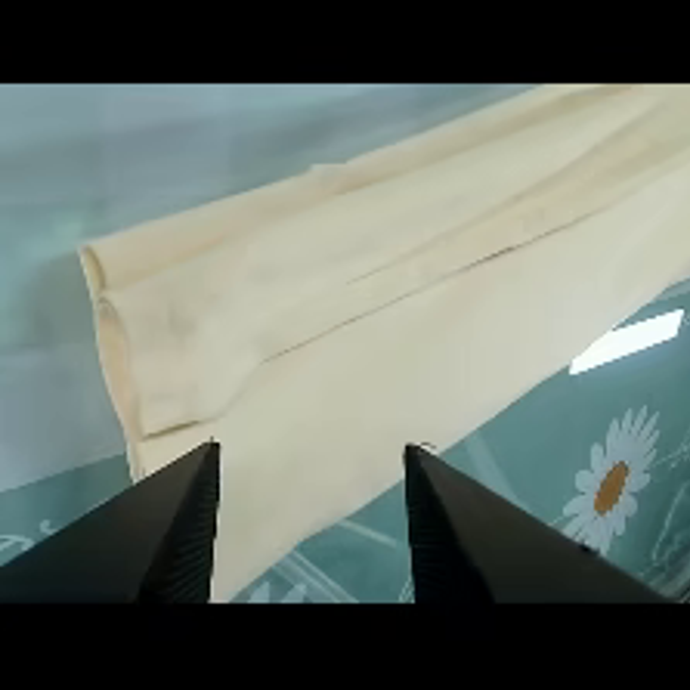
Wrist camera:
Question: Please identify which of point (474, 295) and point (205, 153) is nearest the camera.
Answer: point (205, 153)

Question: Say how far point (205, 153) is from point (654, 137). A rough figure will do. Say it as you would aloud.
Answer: twenty-seven centimetres

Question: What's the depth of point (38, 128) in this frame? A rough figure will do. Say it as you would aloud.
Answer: eighteen centimetres

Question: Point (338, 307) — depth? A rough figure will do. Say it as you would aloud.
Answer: twenty-six centimetres

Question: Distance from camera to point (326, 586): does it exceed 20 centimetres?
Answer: yep

